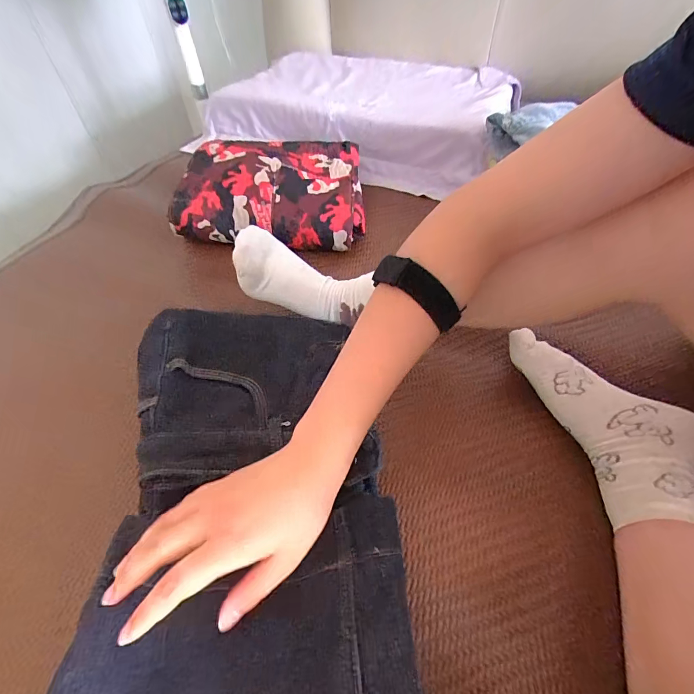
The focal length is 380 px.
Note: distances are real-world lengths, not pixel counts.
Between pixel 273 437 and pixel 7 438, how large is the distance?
1.699ft

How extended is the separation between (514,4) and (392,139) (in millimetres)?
431

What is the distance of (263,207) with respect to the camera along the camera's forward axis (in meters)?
0.57

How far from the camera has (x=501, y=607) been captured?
314 mm

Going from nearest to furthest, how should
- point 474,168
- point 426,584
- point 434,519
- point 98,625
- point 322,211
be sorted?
point 98,625, point 426,584, point 434,519, point 322,211, point 474,168

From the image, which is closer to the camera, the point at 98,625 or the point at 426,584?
the point at 98,625

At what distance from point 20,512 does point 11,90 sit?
130.8cm

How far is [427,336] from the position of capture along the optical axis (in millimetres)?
271

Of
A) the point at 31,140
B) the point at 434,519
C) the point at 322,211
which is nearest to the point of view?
the point at 434,519

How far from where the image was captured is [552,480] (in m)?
0.38

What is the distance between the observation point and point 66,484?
619mm

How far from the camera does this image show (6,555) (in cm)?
56.5

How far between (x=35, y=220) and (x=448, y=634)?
1618 millimetres

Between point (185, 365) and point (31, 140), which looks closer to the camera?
point (185, 365)

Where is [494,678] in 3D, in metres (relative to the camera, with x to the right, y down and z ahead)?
(0.112, 0.252, 0.287)

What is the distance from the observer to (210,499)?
25.8 cm

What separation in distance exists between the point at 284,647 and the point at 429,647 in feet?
0.42

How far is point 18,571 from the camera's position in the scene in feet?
1.86

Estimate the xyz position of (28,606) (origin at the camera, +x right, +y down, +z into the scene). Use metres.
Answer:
(-0.475, 0.387, 0.563)

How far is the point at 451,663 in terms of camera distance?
292 millimetres

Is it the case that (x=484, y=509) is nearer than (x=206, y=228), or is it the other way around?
(x=484, y=509)

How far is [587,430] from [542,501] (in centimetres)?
9.0

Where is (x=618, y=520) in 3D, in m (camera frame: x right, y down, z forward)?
(0.247, 0.158, 0.343)
